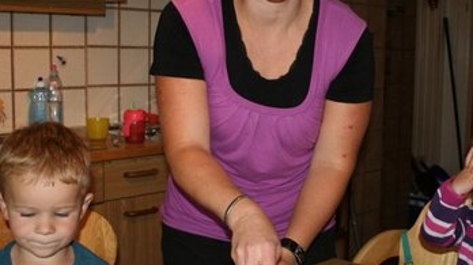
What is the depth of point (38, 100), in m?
2.94
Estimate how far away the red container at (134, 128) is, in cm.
287.5
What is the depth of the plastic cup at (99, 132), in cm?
287.5
